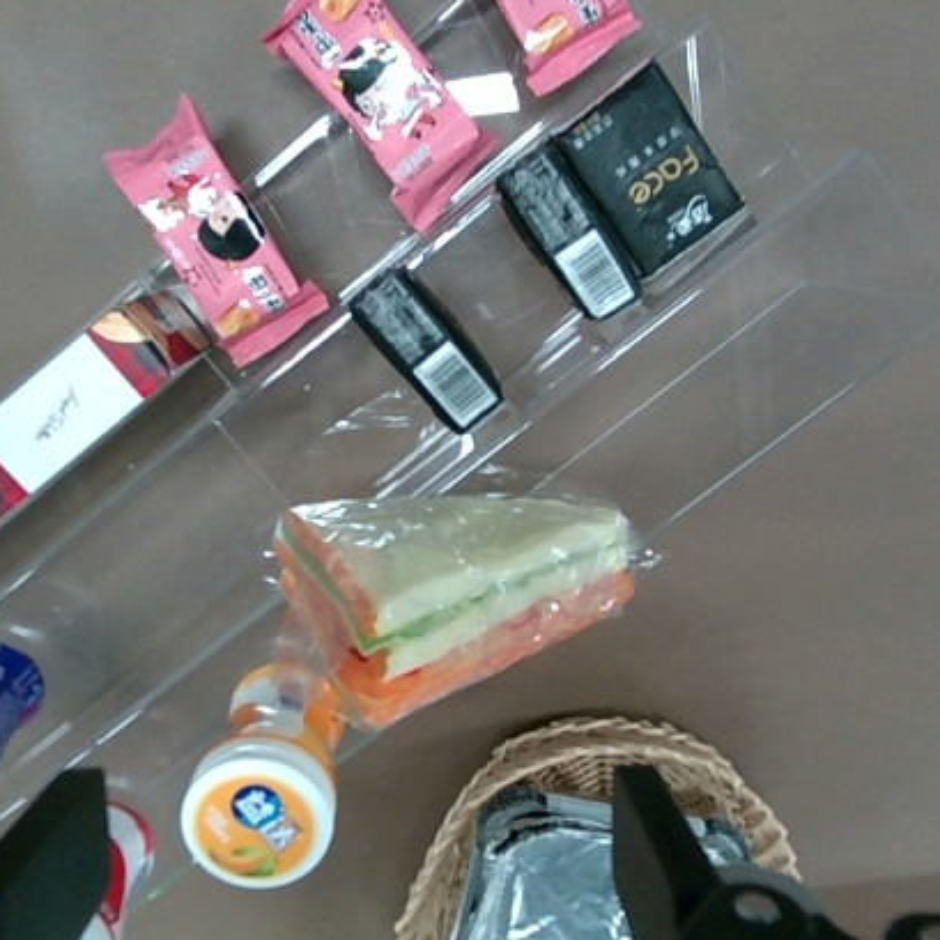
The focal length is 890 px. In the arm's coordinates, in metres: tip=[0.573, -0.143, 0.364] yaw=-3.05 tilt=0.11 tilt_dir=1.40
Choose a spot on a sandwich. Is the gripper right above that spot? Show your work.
Sandwich: at (458, 573)
Going straight down, the gripper lands at: (427, 416)
Error right in the picture ≈ 0.017 m
Error up in the picture ≈ -0.015 m
Picture right, in the arm's axes = (cos(yaw), sin(yaw)) = (cos(-3.05), sin(-3.05)) = (-0.996, -0.091)
Picture up, in the arm's axes = (-sin(yaw), cos(yaw)) = (0.091, -0.996)
Move = error right × picture right + error up × picture up = 0.017 × (-0.996, -0.091) + (-0.015) × (0.091, -0.996) = (-0.018, 0.013) m
New position = tip + move = (0.573, -0.143) + (-0.018, 0.013) = (0.555, -0.130) m
Distance to move = √((-0.018)² + 0.013²) = 0.022 m
Lined up (within 0.02 m)? 0.022 ≥ 0.02, so no
